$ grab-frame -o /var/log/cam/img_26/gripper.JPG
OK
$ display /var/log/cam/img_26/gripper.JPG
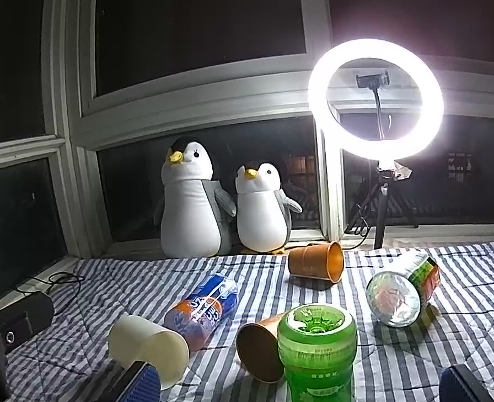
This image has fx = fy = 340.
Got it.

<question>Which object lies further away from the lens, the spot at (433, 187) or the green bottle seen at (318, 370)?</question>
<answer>the spot at (433, 187)</answer>
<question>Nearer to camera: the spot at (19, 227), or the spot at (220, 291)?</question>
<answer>the spot at (220, 291)</answer>
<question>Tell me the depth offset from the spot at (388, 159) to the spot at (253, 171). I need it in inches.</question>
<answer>~3.9 inches</answer>
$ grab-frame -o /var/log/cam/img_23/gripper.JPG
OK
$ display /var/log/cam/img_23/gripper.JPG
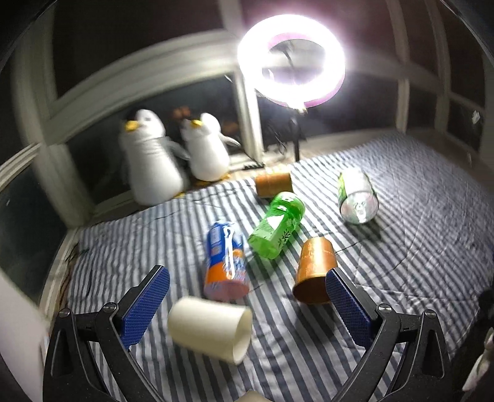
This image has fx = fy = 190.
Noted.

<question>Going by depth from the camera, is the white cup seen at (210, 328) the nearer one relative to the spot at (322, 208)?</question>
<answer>yes</answer>
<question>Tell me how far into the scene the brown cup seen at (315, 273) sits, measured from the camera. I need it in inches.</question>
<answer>~9.0 inches</answer>
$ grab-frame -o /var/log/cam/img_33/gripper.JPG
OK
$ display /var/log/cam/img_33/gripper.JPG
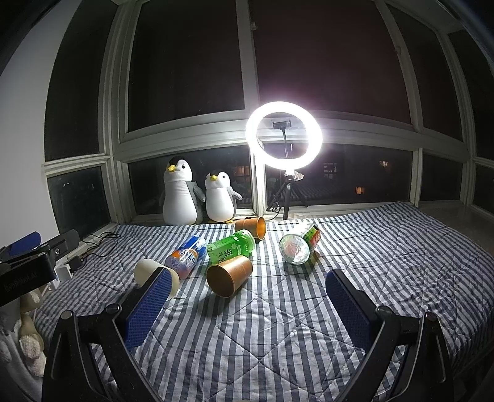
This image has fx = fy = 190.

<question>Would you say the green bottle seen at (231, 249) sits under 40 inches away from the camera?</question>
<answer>yes</answer>
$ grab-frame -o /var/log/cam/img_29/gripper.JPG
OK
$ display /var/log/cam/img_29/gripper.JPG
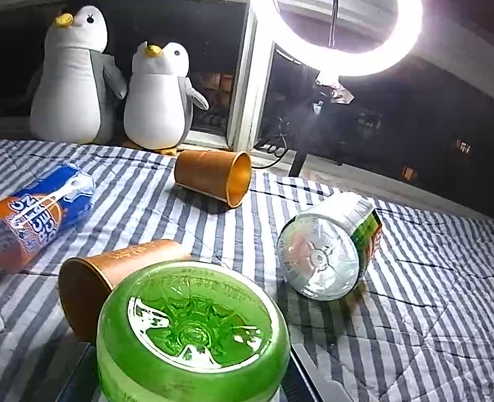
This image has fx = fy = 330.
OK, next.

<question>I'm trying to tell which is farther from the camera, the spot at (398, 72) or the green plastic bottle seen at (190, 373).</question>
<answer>the spot at (398, 72)</answer>
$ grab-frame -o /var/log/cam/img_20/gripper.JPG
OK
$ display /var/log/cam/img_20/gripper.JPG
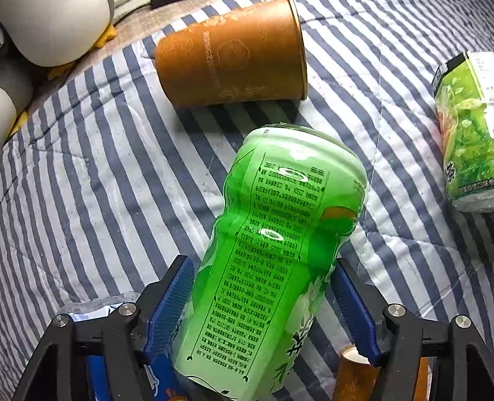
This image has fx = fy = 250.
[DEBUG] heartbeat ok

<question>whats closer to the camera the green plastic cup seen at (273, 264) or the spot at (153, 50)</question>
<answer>the green plastic cup seen at (273, 264)</answer>
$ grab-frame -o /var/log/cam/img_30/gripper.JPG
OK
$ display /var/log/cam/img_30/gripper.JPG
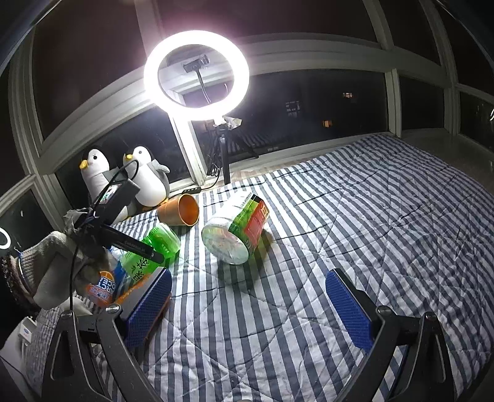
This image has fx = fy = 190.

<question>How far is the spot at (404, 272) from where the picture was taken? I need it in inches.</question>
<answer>~7.7 inches</answer>
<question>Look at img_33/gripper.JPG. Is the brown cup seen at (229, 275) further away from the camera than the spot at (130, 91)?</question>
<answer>no</answer>
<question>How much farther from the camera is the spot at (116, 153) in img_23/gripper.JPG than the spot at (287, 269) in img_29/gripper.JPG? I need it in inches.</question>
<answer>8.2 inches</answer>
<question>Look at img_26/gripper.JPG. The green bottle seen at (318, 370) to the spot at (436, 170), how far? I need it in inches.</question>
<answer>~27.5 inches</answer>
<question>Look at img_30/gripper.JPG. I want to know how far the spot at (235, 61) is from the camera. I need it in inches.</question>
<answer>~12.2 inches</answer>
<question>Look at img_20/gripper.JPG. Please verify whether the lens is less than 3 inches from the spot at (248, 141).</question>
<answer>no</answer>
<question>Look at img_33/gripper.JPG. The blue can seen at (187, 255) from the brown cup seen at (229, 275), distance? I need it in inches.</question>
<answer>~5.7 inches</answer>
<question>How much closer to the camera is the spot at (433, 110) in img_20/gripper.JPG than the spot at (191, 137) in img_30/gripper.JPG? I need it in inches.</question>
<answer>15.5 inches</answer>
